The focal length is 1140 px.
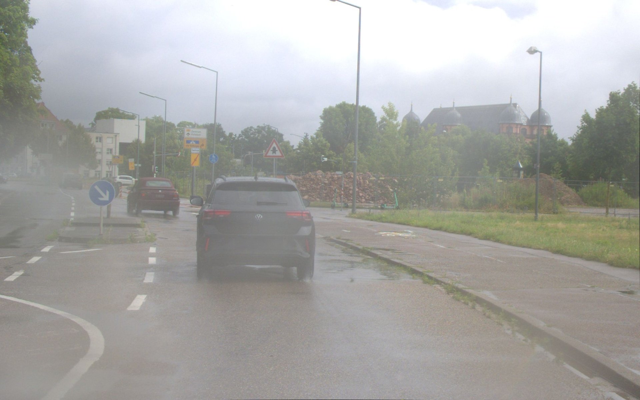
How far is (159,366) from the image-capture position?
975cm

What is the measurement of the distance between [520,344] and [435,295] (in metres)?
4.76

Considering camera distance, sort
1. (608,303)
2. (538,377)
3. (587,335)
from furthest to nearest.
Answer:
(608,303), (587,335), (538,377)

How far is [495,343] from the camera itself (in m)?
11.2

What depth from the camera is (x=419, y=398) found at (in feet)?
26.9

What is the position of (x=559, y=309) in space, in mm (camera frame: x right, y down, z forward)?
(2886, 1343, 13642)

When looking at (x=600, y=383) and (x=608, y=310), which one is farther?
(x=608, y=310)

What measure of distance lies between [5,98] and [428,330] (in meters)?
44.9

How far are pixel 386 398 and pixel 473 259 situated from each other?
563 inches

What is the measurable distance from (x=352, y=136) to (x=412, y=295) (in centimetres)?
2777

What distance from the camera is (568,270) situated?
19.8 meters

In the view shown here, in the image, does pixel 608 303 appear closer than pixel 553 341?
No

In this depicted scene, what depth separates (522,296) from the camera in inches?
597

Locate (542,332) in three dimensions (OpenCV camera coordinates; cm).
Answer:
(226, 136, 1147)

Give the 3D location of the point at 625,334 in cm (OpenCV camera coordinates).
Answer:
(303, 136, 1126)

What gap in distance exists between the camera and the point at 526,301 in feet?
47.5

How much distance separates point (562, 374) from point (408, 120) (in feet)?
198

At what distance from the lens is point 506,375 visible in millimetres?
9371

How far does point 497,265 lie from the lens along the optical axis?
20641mm

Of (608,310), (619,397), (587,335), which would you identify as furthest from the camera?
(608,310)

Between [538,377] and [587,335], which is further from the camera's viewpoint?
[587,335]

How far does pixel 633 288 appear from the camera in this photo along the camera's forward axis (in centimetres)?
1668

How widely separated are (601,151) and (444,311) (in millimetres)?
41998
